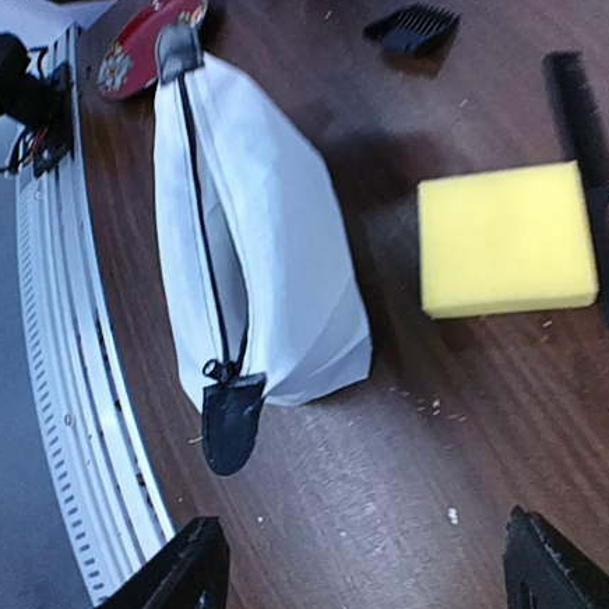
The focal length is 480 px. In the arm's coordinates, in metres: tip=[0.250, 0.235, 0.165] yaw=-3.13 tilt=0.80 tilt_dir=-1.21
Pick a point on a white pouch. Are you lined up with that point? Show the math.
White pouch: at (264, 305)
Spot straight below the gripper: (464, 481)
Gap right in the picture ≈ -0.058 m
Gap up in the picture ≈ 0.075 m
Picture right, in the arm's axes = (cos(yaw), sin(yaw)) = (cos(-3.13), sin(-3.13)) = (-1.000, -0.012)
Picture up, in the arm's axes = (-sin(yaw), cos(yaw)) = (0.012, -1.000)
Move = gap right · picture right + gap up · picture up = -0.058 · (-1.000, -0.012) + 0.075 · (0.012, -1.000) = (0.059, -0.074) m
New position = tip + move = (0.250, 0.235) + (0.059, -0.074) = (0.309, 0.161) m
Distance to move = √(0.059² + (-0.074)²) = 0.095 m
Lined up (within 0.02 m)? 0.095 ≥ 0.02, so no
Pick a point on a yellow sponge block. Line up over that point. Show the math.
Yellow sponge block: at (504, 235)
Spot straight below the gripper: (464, 481)
Gap right in the picture ≈ 0.032 m
Gap up in the picture ≈ 0.119 m
Picture right, in the arm's axes = (cos(yaw), sin(yaw)) = (cos(-3.13), sin(-3.13)) = (-1.000, -0.012)
Picture up, in the arm's axes = (-sin(yaw), cos(yaw)) = (0.012, -1.000)
Move = gap right · picture right + gap up · picture up = 0.032 · (-1.000, -0.012) + 0.119 · (0.012, -1.000) = (-0.031, -0.119) m
New position = tip + move = (0.250, 0.235) + (-0.031, -0.119) = (0.219, 0.116) m
Distance to move = √((-0.031)² + (-0.119)²) = 0.123 m
Lined up before the move (within 0.02 m)? 0.123 ≥ 0.02, so no
